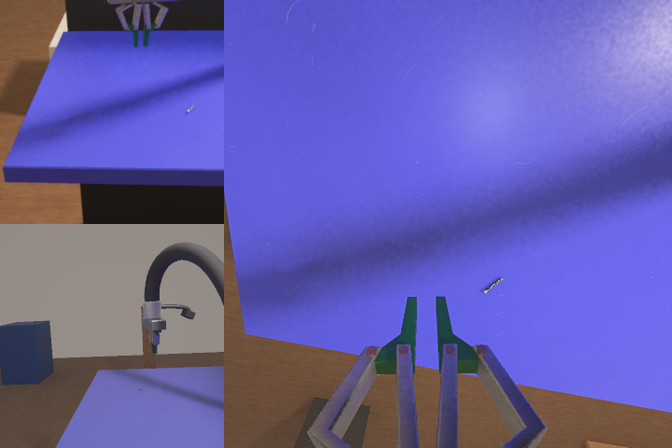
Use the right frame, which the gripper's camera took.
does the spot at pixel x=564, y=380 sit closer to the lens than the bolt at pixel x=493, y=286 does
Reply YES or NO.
NO
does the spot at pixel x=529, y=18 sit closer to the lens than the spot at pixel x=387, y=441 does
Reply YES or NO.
YES
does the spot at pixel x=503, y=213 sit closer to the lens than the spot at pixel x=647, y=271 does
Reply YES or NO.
YES
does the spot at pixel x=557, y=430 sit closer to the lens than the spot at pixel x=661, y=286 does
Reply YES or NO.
NO
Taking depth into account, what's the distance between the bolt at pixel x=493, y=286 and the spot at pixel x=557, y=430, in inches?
98.2 inches
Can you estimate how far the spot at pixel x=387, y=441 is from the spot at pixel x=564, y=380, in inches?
97.4 inches
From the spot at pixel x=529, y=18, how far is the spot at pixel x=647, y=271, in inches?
10.4 inches
